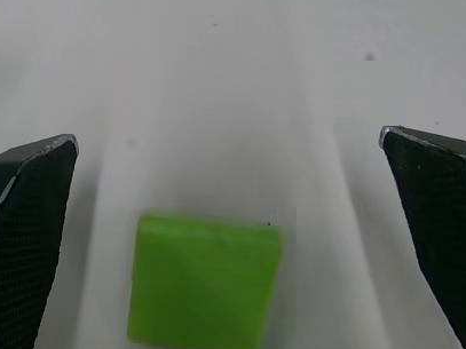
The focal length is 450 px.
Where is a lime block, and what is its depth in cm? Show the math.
Location: (203, 285)
Endpoints: (131, 274), (272, 294)
Span in pixels = sqrt((272 - 131)^2 + (294 - 274)^2) = 142 px
True span ≈ 2.9 cm
Depth = focal length * true span / span in pixels = 450 * 2.9 / 142 = 9.2 cm
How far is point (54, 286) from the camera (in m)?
0.099
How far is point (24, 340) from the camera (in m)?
0.071
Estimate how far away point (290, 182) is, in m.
0.122
